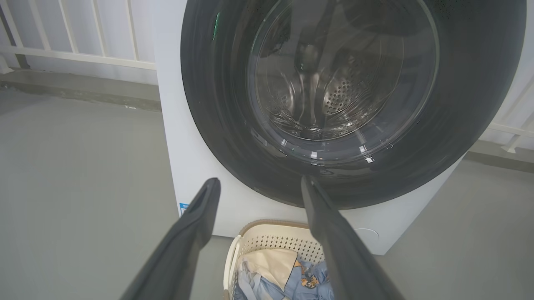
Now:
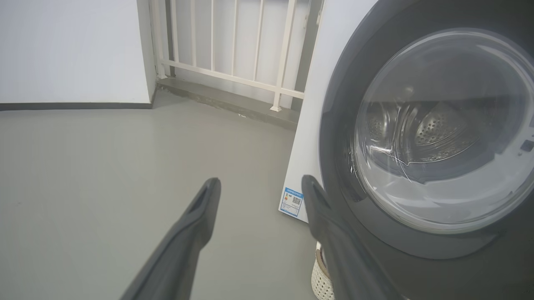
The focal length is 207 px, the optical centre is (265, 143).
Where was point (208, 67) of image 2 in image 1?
[68, 49]
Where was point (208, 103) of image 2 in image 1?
[82, 97]
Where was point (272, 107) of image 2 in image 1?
hidden
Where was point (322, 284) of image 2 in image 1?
out of view
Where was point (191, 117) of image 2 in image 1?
[55, 121]
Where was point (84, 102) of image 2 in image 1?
out of view
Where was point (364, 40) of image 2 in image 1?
out of view
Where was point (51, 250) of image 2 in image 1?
out of view
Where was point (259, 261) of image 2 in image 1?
out of view
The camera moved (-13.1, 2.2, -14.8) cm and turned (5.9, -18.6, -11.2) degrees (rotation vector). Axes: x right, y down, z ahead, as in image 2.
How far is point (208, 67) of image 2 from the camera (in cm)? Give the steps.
In image 1: (68, 49)
Lens distortion: too large to triangulate
Depth by eye ≈ 146.5 cm
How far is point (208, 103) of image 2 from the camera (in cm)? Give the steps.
In image 1: (82, 97)
Lens distortion: too large to triangulate
Depth by eye ≈ 152.7 cm
